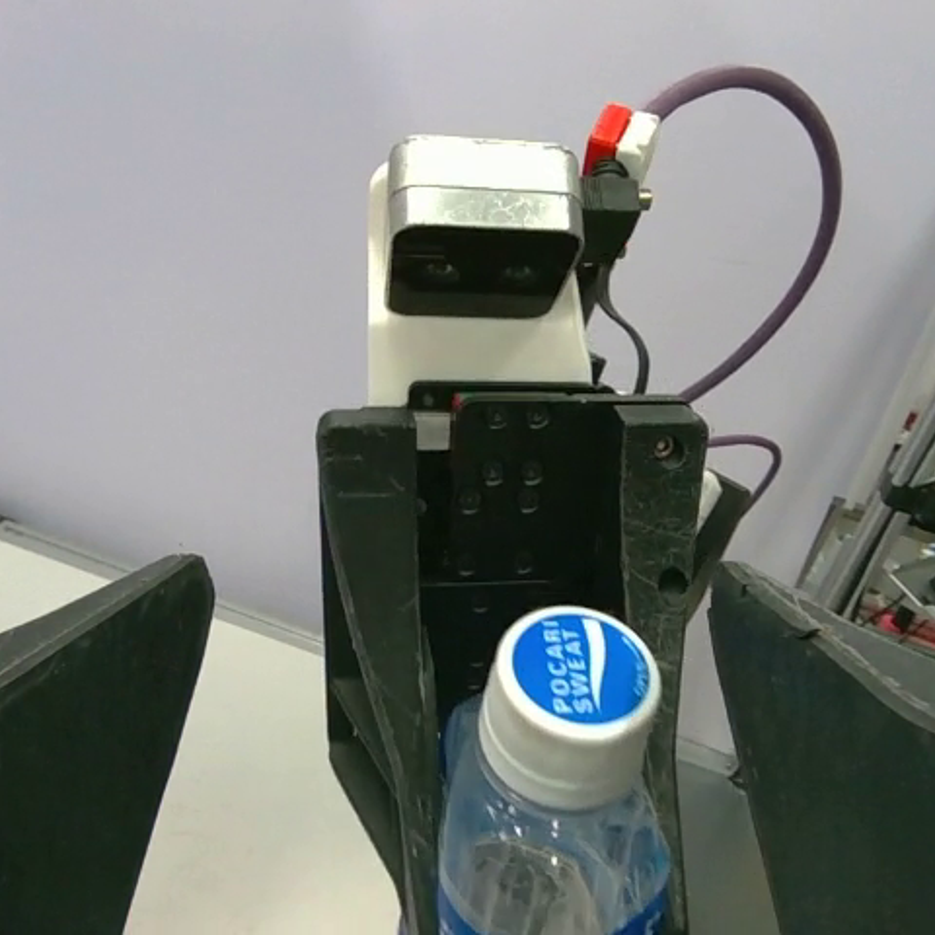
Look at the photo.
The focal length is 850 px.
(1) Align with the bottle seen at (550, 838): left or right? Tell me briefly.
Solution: Right, no doubt.
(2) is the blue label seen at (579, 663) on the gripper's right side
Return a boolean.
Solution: True
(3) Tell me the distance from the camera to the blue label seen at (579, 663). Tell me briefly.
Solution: About 5.8 in from the camera.
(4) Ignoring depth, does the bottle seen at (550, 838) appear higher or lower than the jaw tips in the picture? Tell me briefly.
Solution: The bottle seen at (550, 838) is lower in the picture.
